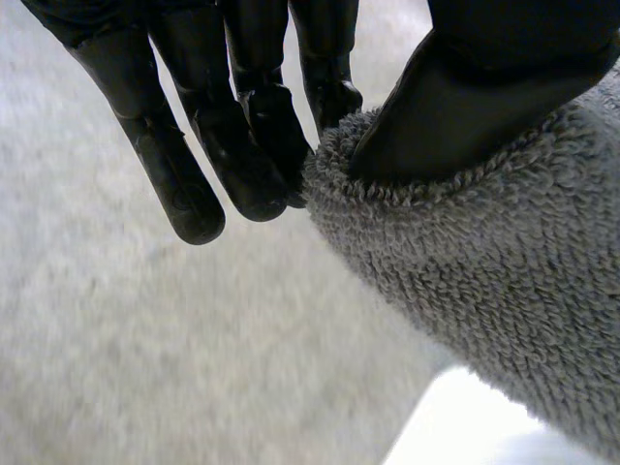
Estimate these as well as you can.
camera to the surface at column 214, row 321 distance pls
approx. 68.8 cm

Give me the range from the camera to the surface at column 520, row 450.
approx. 50.0 cm

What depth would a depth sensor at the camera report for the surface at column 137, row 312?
approx. 63.3 cm

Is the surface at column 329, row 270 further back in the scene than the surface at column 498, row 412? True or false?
true

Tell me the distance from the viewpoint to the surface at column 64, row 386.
approx. 53.9 cm

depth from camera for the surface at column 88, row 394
approx. 54.8 cm

